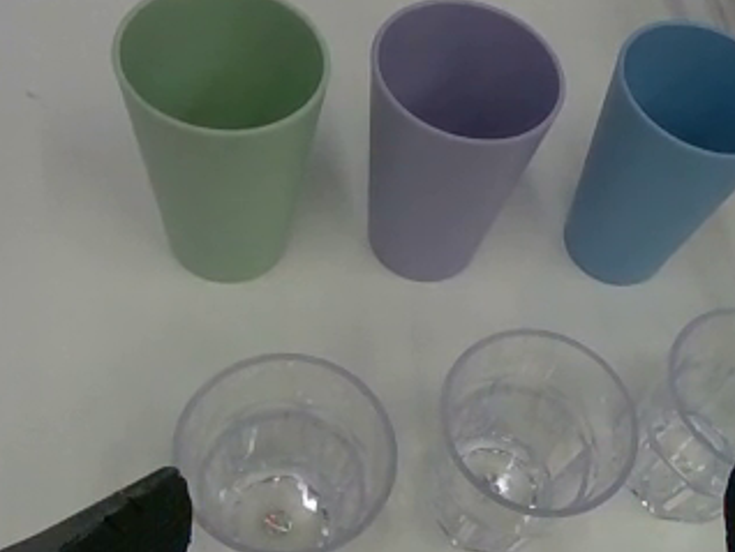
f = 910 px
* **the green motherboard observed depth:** Not in this picture
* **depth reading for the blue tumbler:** 0.399 metres
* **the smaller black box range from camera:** Not in view
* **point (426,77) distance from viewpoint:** 0.454 metres
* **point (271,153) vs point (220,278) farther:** Point (220,278)
